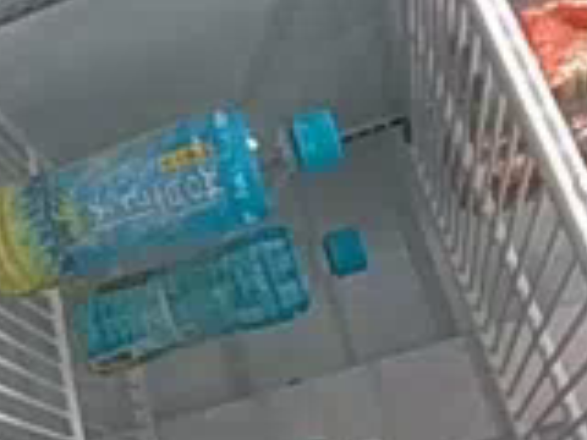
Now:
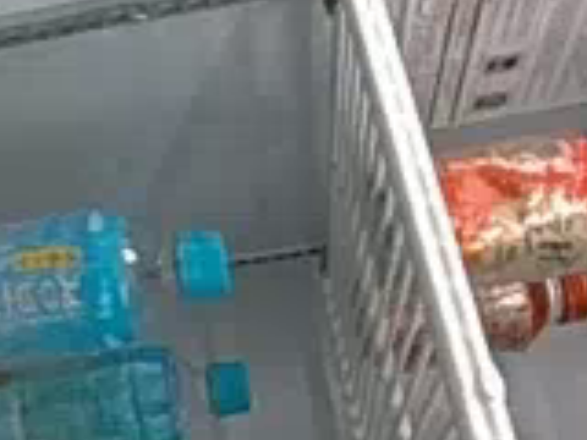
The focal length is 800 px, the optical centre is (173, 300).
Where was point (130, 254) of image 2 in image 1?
[252, 142]
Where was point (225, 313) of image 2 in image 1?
[322, 193]
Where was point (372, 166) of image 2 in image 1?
[453, 24]
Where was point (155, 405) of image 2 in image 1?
[284, 274]
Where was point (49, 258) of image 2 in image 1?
[187, 156]
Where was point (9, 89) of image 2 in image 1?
[113, 20]
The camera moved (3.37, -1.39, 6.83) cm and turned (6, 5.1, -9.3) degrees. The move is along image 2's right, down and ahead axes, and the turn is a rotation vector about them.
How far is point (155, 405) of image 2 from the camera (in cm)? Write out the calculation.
Match in image 1: (284, 274)
Lens distortion: small
With the camera's turn undone = (284, 274) rotated by (-6, -5.1, 9.3) degrees = (209, 370)
Shift in x = 209 - 155 = 54 px
Pixels from centre = 209 - 173 = 36 px
Depth = (focal length * move right - pixels from centre * move ahead) / shift = (800 * 3.37 - 36 * 6.83) / 54 = (2696 - 245.88) / 54 = 2450.12 / 54 = 45.4 cm
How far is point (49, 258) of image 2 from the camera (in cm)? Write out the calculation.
Match in image 1: (187, 156)
Lens distortion: small
With the camera's turn undone = (187, 156) rotated by (-6, -5.1, 9.3) degrees = (132, 239)
Shift in x = 132 - 49 = 83 px
Pixels from centre = 132 - 173 = -41 px
Depth = (focal length * move right - pixels from centre * move ahead) / shift = (800 * 3.37 - (-41) * 6.83) / 83 = (2696 - (-280.03)) / 83 = 2976.03 / 83 = 35.9 cm
